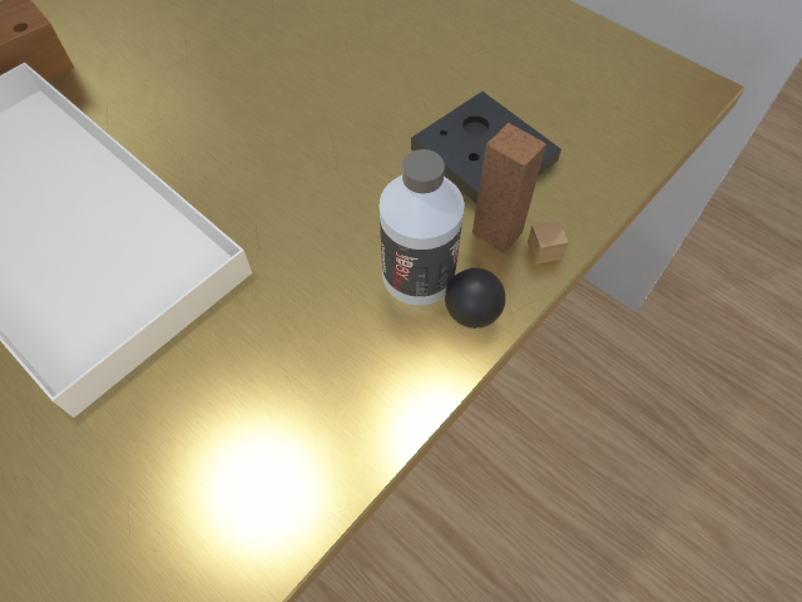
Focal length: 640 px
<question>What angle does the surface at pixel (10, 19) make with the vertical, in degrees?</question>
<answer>89</answer>
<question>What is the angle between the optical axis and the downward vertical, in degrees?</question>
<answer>30</answer>
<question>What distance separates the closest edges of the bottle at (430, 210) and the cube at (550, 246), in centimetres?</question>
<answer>7.4</answer>
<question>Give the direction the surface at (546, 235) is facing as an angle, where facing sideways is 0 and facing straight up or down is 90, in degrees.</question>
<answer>90</answer>
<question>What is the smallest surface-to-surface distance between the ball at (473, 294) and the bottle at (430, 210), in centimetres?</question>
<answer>0.3</answer>
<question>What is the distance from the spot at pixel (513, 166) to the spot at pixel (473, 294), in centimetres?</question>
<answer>10.4</answer>
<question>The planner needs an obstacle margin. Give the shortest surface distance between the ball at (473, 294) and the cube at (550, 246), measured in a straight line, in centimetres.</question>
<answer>5.4</answer>
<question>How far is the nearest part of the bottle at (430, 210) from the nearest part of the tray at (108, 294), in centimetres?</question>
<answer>11.7</answer>
